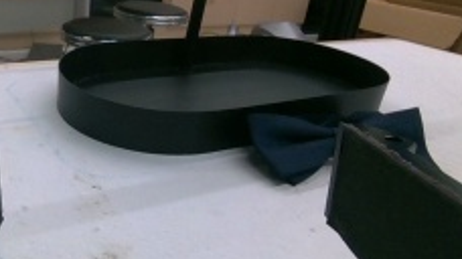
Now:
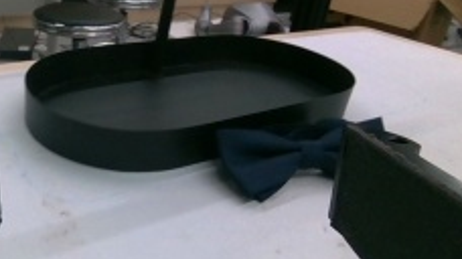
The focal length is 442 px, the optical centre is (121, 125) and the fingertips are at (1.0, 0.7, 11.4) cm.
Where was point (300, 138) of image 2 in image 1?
[333, 125]
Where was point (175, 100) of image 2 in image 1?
[206, 90]
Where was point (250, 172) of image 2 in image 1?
[283, 155]
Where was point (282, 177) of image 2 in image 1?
[316, 161]
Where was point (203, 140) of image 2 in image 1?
[234, 128]
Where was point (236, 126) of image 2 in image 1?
[267, 112]
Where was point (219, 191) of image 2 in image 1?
[252, 174]
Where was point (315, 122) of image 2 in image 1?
[347, 113]
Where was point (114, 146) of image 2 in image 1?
[146, 127]
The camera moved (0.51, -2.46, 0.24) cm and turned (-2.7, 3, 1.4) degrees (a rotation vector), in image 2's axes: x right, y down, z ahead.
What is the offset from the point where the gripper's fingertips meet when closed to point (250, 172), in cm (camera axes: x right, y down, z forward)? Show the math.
Same point in image 1: (283, 155)
Lens distortion: small
Without the rotation = (283, 155) rotated by (2.7, -3, -1.4) degrees = (257, 130)
Shift in y = 130 - 172 = -42 px
Pixels from centre = 130 - 125 = 5 px
Depth = (focal length · move down - pixels from centre · move ahead) / shift = (442 · (-2.46) - 5 · 0.24) / (-42) = (-1087.32 - 1.2) / (-42) = -1088.52 / (-42) = 25.9 cm
Right of the camera = (x - centre x) · depth / focal length = (250 - 121) · 25.9 / 442 = 7.6 cm
Down from the camera = (y - centre y) · depth / focal length = (172 - 125) · 25.9 / 442 = 2.8 cm
Offset = (right, down, depth) - fingertips = (7.6, 2.8, 25.9) - (1.0, 0.7, 11.4) = (6.6, 2.1, 14.5) cm
Between the fingers? no
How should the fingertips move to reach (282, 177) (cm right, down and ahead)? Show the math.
Same point in image 1: (316, 161)
Lens distortion: small
Without the rotation = (316, 161) rotated by (2.7, -3, -1.4) degrees = (289, 135)
Shift in y = 135 - 177 = -42 px
Pixels from centre = 135 - 125 = 10 px
Depth = (focal length · move down - pixels from centre · move ahead) / shift = (442 · (-2.46) - 10 · 0.24) / (-42) = (-1087.32 - 2.4) / (-42) = -1089.72 / (-42) = 25.9 cm
Right of the camera = (x - centre x) · depth / focal length = (282 - 121) · 25.9 / 442 = 9.4 cm
Down from the camera = (y - centre y) · depth / focal length = (177 - 125) · 25.9 / 442 = 3.0 cm
Offset = (right, down, depth) - fingertips = (9.4, 3.0, 25.9) - (1.0, 0.7, 11.4) = (8.4, 2.3, 14.5) cm
Between the fingers? no
